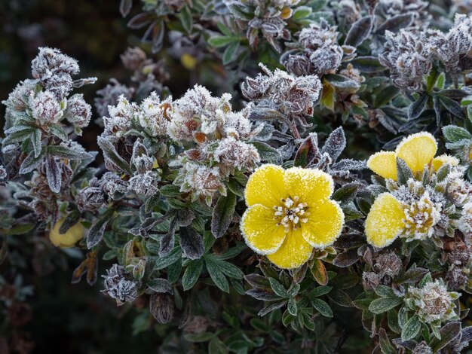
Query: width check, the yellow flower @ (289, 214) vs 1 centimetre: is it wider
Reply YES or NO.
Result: YES
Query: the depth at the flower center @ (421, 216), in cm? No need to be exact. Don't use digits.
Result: twenty-seven centimetres
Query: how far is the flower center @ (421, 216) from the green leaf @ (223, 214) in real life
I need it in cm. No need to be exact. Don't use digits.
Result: six centimetres
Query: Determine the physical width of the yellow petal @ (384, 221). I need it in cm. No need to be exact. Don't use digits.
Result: one centimetre
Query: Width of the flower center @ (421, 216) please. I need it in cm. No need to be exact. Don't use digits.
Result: one centimetre
